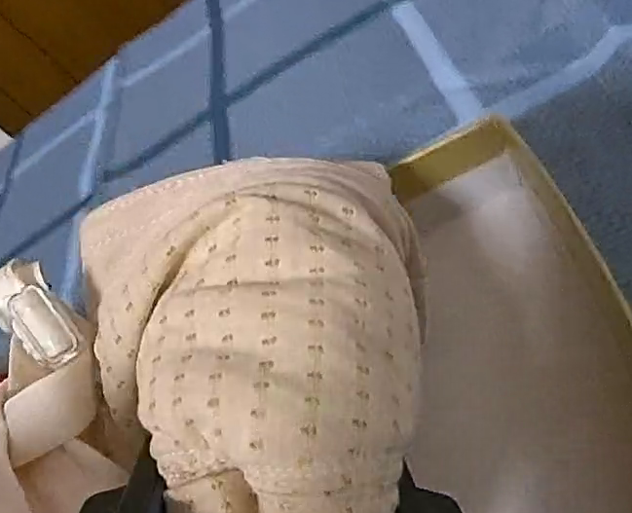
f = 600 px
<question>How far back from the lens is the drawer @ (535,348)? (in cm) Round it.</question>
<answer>15 centimetres from the camera.</answer>
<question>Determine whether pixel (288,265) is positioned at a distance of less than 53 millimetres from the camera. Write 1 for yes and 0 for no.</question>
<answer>0</answer>
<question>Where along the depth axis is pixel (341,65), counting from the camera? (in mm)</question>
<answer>272 millimetres.</answer>
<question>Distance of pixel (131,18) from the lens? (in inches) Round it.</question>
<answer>Depth: 44 inches.</answer>
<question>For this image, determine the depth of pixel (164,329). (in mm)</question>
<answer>Maybe 106 millimetres.</answer>
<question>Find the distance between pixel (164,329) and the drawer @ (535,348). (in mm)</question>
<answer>Roughly 98 millimetres.</answer>
